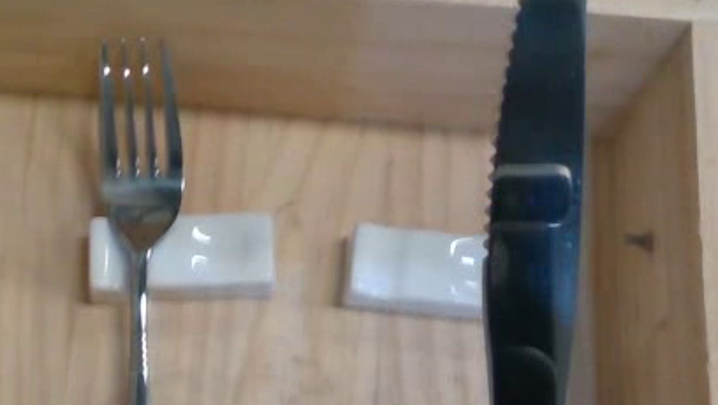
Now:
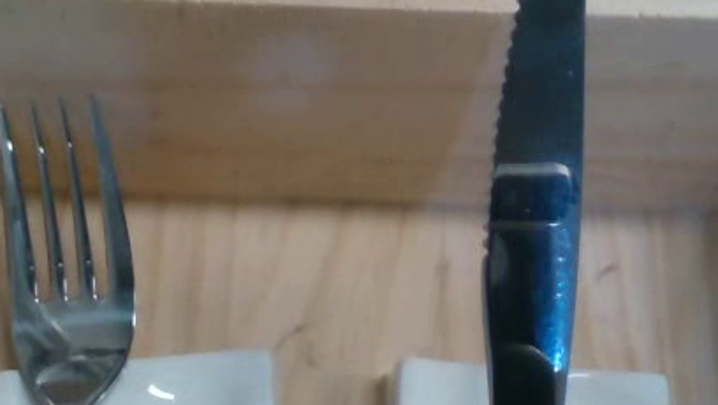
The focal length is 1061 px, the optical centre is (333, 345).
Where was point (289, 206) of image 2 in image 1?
[286, 118]
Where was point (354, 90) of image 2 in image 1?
[335, 43]
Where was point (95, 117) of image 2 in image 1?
[162, 51]
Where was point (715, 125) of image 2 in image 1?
hidden
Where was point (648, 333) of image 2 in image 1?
hidden
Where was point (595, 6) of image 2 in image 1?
[489, 0]
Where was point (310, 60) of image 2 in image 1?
[307, 23]
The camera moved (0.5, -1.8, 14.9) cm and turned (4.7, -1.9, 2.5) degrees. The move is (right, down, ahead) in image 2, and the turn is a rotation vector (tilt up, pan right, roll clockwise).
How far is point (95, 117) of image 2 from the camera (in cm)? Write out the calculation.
Same point in image 1: (162, 51)
Lens distortion: small
Corrected for the turn = (162, 51) rotated by (-4.7, 1.9, -2.5) degrees = (190, 151)
Shift in x = 190 - 95 = 95 px
Pixels from centre = 190 - 333 = -143 px
Depth = (focal length * move right - pixels from centre * move ahead) / shift = (1061 * 0.5 - (-143) * 14.9) / 95 = (530.5 - (-2130.7)) / 95 = 2661.2 / 95 = 28.0 cm
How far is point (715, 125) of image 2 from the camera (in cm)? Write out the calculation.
Same point in image 1: hidden, so can't triangulate
Estimated depth: about 27.9 cm
